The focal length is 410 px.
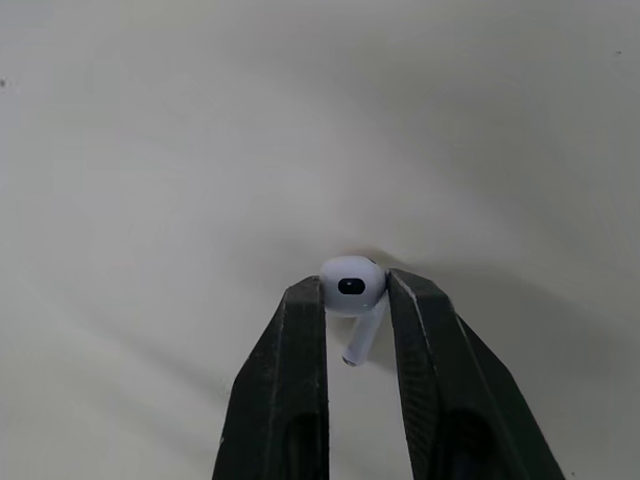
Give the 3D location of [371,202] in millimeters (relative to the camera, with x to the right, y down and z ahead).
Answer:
(13, -9, 104)

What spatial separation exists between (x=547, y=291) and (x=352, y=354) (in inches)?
2.07

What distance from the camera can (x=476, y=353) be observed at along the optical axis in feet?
0.224

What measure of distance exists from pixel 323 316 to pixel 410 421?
2.6cm

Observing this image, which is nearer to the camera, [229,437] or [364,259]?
[229,437]

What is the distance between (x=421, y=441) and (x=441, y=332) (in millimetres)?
19

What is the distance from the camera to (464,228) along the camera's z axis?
4.01 inches

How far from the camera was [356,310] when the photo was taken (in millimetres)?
100

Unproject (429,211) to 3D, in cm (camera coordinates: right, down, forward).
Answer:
(2.8, -0.7, 10.2)

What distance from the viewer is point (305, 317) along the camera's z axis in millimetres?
76

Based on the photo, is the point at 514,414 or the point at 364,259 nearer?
the point at 514,414

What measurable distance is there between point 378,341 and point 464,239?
1.35 inches

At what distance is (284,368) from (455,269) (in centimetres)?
5.7

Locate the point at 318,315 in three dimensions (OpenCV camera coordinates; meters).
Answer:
(0.000, 0.014, 0.076)

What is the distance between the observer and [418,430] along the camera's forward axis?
7.0 cm

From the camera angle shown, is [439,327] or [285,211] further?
[285,211]

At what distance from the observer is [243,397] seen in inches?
2.53

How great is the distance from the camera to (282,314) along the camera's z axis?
0.078 meters

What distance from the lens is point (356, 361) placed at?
10.7cm

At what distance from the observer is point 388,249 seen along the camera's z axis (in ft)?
0.346

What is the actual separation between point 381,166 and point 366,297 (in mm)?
33
